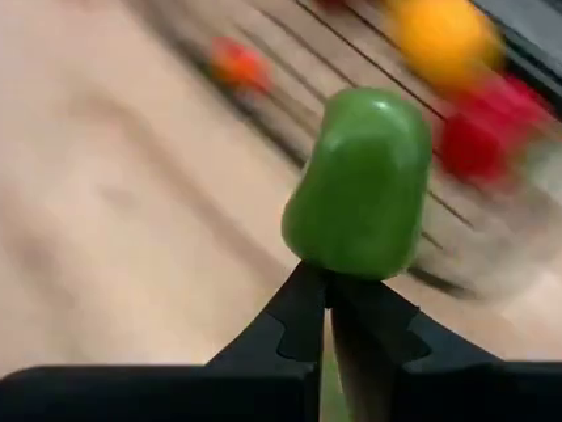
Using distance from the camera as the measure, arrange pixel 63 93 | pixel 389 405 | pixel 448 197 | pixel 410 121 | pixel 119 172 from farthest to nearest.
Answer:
pixel 63 93, pixel 119 172, pixel 448 197, pixel 410 121, pixel 389 405

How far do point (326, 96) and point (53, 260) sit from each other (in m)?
0.229

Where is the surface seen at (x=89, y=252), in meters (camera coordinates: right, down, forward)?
(-0.131, 0.028, 0.296)

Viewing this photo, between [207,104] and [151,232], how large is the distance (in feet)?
0.355

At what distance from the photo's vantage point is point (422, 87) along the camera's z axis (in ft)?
1.052

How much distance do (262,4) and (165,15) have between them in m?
0.083

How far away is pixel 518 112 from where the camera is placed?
9.34 inches

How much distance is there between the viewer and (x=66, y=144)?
0.326 meters

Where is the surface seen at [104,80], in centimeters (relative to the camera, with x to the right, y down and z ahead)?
(-14.2, -10.5, 34.4)

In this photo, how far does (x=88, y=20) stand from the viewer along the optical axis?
1.201ft

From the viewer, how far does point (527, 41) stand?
31.0 cm

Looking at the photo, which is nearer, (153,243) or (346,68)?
(153,243)

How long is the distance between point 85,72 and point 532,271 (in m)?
0.365

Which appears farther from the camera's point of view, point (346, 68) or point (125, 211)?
point (346, 68)

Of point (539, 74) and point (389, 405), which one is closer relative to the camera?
point (389, 405)

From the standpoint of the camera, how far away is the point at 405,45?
29.7cm

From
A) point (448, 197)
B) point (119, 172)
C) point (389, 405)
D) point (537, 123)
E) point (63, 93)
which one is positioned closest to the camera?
point (389, 405)

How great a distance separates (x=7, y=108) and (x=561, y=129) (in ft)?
1.394

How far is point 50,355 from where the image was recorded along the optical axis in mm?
274

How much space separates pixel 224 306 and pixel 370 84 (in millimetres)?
197

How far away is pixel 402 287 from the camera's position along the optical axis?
275mm

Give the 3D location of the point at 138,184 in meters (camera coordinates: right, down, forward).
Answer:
(-0.103, -0.019, 0.311)

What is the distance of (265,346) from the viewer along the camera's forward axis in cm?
6.3
